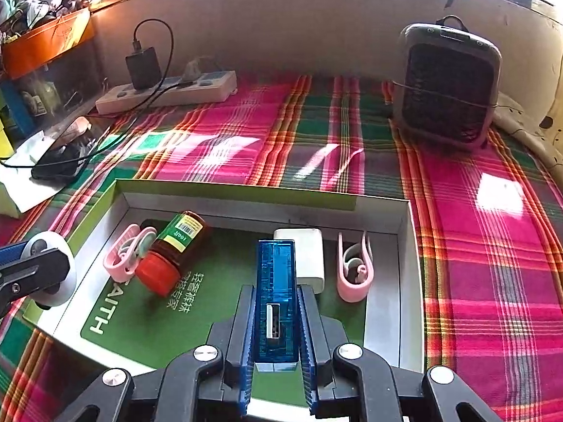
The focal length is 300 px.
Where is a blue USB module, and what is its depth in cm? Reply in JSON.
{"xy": [276, 344], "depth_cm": 10.1}
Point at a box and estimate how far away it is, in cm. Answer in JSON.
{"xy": [117, 324], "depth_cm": 17.7}
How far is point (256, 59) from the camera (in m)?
0.472
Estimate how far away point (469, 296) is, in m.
0.171
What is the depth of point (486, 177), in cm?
25.5
